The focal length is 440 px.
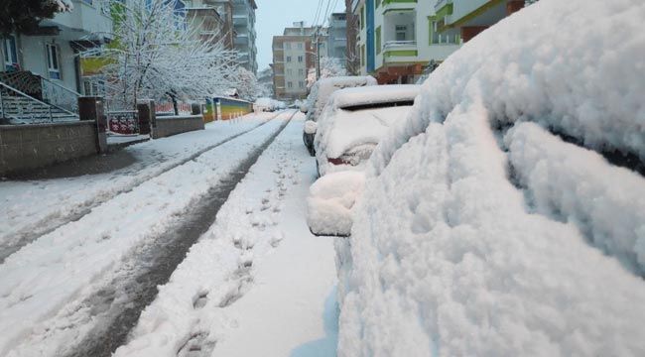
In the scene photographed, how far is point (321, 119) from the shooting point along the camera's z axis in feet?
24.6

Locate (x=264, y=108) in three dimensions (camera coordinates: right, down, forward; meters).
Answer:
(-9.77, -11.77, 74.25)

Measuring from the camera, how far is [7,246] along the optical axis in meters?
4.85

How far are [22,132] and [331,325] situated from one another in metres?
10.3

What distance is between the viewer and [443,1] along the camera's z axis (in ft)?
54.4

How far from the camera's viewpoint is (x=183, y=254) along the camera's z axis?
4.47 m

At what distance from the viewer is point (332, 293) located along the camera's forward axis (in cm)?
350

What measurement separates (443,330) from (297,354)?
6.42ft

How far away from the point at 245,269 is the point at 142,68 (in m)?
21.1

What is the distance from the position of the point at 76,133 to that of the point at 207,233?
9.74 metres

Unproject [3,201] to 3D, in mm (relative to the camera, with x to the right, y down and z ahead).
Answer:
(-5085, 372, 7035)

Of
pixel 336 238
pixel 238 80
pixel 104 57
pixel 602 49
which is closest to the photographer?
pixel 602 49

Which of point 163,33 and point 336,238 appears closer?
point 336,238

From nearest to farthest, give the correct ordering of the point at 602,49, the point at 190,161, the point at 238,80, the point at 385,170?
1. the point at 602,49
2. the point at 385,170
3. the point at 190,161
4. the point at 238,80

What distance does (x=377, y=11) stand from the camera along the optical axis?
32.2 m

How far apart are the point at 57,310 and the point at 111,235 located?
74.3 inches

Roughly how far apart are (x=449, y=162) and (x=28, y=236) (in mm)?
5562

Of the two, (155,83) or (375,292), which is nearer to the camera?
(375,292)

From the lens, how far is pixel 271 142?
55.7 feet

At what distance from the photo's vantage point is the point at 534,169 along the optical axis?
84 cm

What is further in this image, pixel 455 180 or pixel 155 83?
pixel 155 83

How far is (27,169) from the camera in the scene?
10.3 meters

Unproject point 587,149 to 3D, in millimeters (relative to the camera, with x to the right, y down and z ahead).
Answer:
(463, -51, 770)
